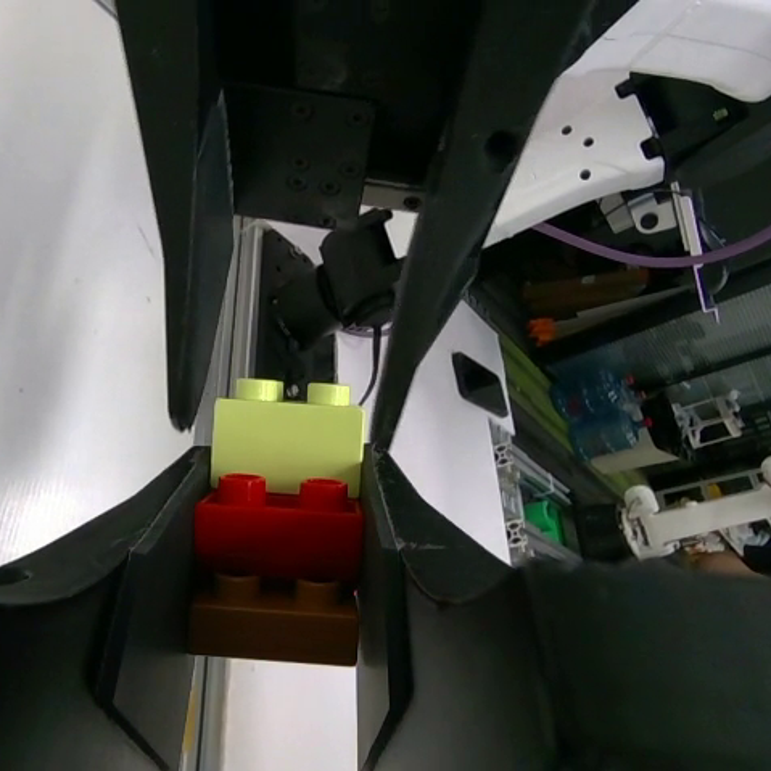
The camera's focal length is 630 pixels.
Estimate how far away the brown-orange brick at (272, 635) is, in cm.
11.5
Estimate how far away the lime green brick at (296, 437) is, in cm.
13.5
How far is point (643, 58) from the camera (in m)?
0.304
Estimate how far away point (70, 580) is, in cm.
7.3
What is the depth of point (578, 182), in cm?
43.2
